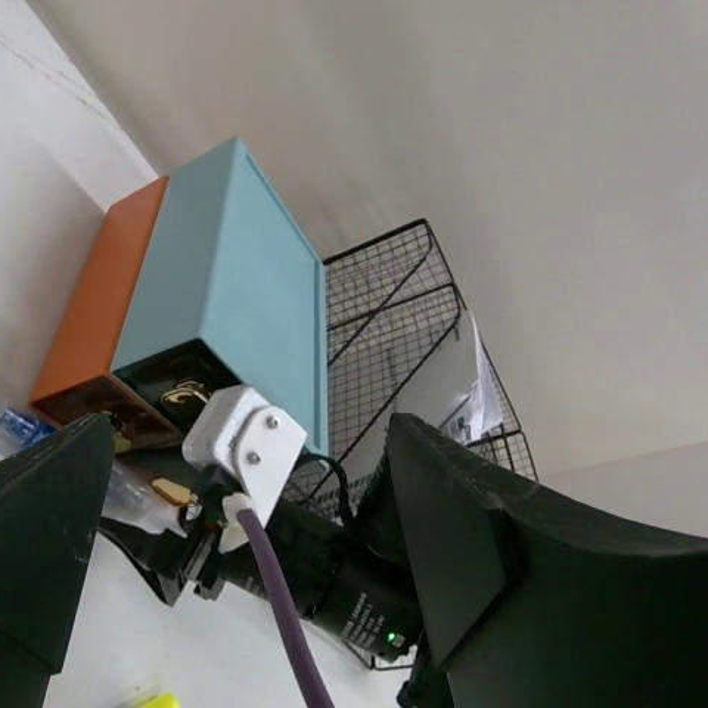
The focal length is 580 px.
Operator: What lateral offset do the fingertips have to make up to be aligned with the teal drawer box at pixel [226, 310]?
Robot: Left: 0.020 meters
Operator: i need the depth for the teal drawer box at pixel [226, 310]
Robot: 0.363 meters
